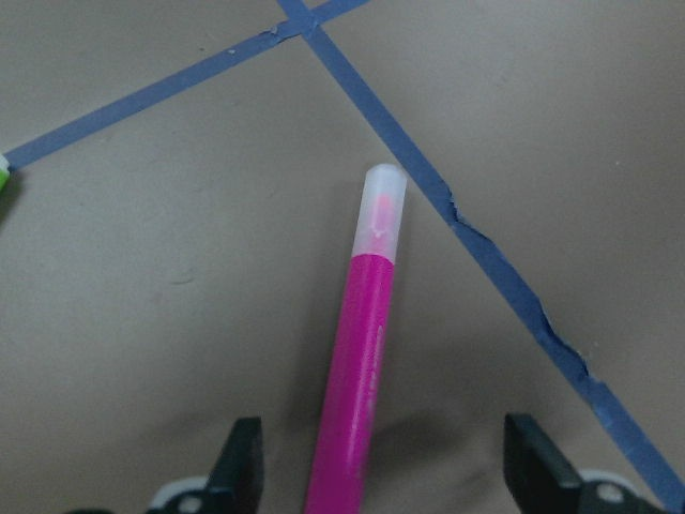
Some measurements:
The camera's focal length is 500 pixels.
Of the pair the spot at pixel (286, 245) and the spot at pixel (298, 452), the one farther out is the spot at pixel (286, 245).
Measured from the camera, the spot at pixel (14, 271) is 18.3 cm away.
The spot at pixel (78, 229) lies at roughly 18.8 cm from the camera.
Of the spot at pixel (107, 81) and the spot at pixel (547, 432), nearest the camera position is the spot at pixel (547, 432).
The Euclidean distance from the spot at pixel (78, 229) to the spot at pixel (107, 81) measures 7.0 cm.
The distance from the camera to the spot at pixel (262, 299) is 17.7 cm.
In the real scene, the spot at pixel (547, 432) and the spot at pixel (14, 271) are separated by 19.5 cm, point to point.
